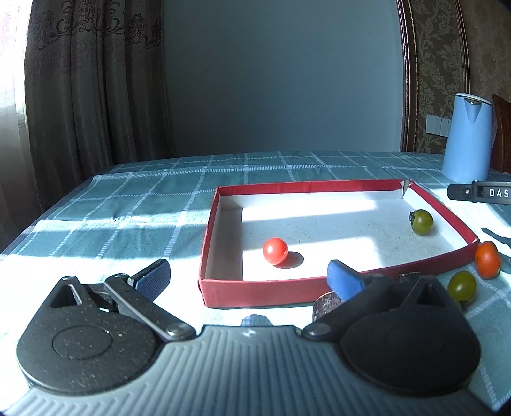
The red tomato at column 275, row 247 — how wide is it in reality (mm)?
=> 25 mm
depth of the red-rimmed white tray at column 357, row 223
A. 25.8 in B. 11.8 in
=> B
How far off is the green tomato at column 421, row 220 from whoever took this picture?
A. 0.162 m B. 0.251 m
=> B
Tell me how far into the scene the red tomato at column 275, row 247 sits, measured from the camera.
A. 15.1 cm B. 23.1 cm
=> B
